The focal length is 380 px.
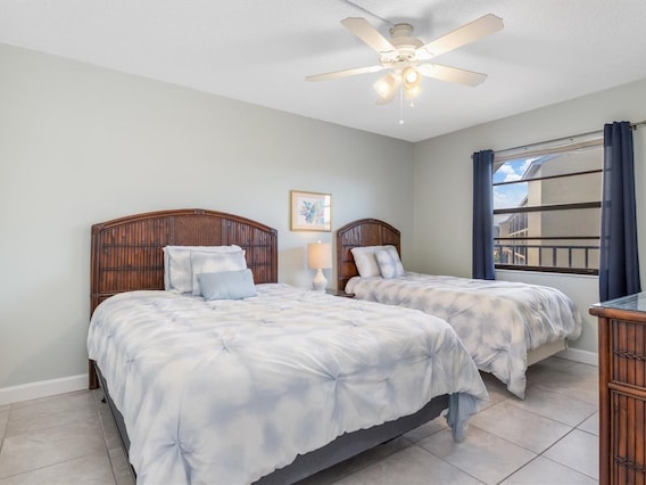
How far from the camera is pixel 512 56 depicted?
285 centimetres

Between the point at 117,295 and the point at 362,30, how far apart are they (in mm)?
2507

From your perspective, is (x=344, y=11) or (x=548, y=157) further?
(x=548, y=157)

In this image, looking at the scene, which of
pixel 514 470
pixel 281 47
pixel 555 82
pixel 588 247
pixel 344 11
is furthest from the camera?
pixel 588 247

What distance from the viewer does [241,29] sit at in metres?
2.55

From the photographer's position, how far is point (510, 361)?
9.18ft

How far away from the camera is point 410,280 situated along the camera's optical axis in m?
4.14

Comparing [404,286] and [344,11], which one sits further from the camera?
[404,286]

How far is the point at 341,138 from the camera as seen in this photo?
15.2 feet

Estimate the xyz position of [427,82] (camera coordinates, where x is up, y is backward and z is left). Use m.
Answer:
(1.41, -3.35, -0.92)

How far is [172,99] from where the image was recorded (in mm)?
3448

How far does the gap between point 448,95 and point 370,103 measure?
0.76 metres

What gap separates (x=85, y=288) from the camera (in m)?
3.05

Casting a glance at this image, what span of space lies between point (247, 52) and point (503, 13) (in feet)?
5.77

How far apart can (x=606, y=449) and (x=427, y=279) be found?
9.45 ft

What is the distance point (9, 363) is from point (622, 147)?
522cm

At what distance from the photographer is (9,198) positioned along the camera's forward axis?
9.13 feet

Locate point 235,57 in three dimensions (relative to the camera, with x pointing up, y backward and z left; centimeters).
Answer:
(142, -294, 67)

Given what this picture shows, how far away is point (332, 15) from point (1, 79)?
2.40 m

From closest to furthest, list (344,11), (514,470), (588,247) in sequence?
(514,470) → (344,11) → (588,247)

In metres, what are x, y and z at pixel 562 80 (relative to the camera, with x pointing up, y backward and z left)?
(1.42, -3.30, -2.11)

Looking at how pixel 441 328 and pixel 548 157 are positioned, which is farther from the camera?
pixel 548 157

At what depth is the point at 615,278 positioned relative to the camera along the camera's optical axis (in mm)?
3319
